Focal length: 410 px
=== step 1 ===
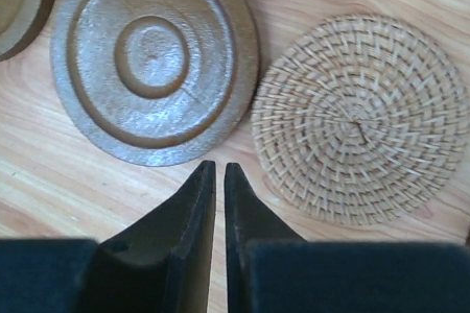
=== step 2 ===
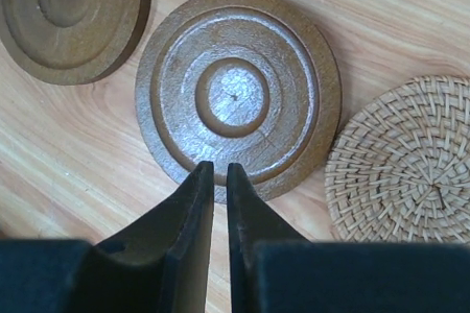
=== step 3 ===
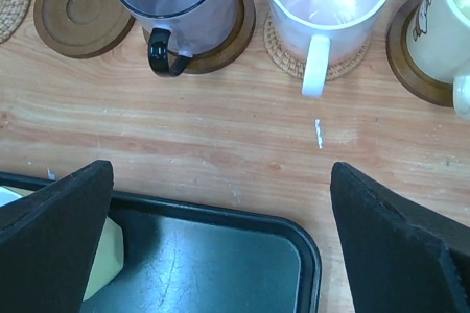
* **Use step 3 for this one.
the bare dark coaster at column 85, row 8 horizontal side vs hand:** left
